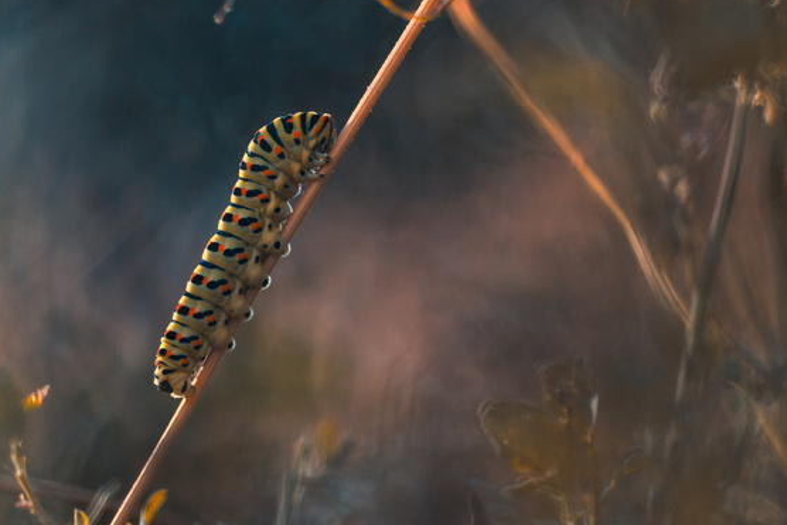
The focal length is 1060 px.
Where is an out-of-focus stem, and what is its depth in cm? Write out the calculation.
Pixel: (566, 147)
Opposite edges: (453, 0), (685, 320)
Apparent span = √((685 - 453)² + (320 - 0)²) = 395 px
True span ≈ 5.0 cm
Distance from the camera = focal length · true span / apparent span = 1060 · 5.0 / 395 = 13.4 cm
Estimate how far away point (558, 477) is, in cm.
11.0
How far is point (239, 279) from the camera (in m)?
0.168
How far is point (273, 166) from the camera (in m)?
0.176
